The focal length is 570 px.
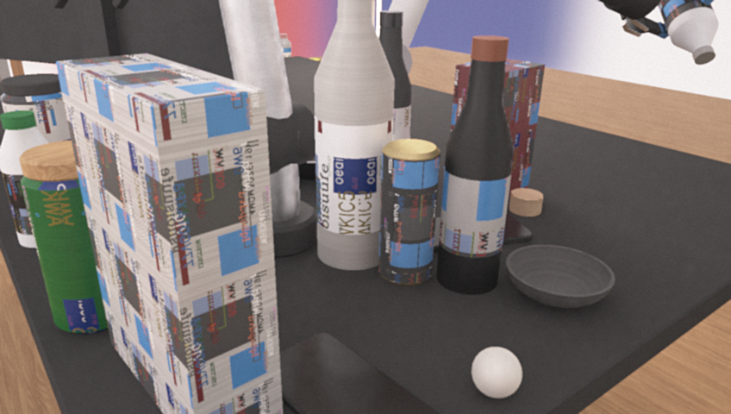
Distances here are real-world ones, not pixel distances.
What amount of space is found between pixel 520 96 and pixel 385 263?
0.994ft

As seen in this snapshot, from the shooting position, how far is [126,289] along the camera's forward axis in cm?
38.0

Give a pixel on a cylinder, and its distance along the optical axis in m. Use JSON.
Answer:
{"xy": [526, 202], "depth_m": 0.696}

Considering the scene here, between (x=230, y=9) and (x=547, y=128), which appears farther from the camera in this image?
(x=547, y=128)

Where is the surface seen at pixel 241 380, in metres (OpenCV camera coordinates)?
(-0.077, 0.108, 0.352)

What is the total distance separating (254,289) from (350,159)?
0.220 meters

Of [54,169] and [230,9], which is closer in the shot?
[54,169]

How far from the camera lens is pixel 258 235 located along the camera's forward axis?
0.325m

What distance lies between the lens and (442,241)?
1.756 ft

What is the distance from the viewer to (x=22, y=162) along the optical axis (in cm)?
41.4

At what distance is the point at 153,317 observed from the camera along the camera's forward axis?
34.7cm

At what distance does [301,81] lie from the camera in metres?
1.471

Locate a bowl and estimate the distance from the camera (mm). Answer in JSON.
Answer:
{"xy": [559, 275], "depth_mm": 561}

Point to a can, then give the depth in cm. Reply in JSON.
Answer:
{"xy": [408, 210], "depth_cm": 51.2}

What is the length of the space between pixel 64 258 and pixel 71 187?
5.9 cm

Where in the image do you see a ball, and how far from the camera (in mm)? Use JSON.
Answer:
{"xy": [496, 372], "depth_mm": 391}

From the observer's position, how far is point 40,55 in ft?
3.247

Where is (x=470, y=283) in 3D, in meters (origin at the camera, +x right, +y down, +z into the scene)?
(0.098, 0.071, 0.530)

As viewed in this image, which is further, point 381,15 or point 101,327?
point 381,15

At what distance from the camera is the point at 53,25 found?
37.58 inches

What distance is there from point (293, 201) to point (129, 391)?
253 mm
